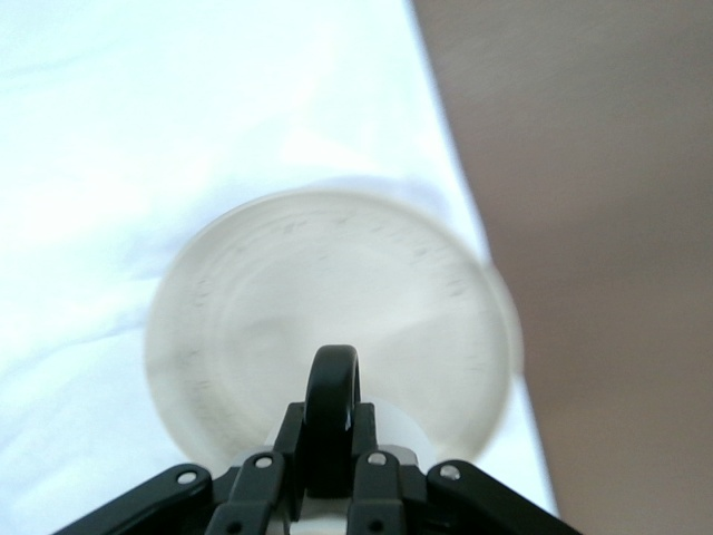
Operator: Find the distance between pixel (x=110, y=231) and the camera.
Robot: Close to 10.5in.
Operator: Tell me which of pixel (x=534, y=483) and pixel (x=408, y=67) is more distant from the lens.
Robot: My answer is pixel (x=534, y=483).
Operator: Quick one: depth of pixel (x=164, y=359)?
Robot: Estimated at 10.8in.
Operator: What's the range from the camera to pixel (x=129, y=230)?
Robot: Close to 10.4in.
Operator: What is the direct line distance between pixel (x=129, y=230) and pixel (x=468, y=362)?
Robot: They're about 9.1in apart.
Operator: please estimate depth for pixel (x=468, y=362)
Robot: It's roughly 11.1in from the lens.
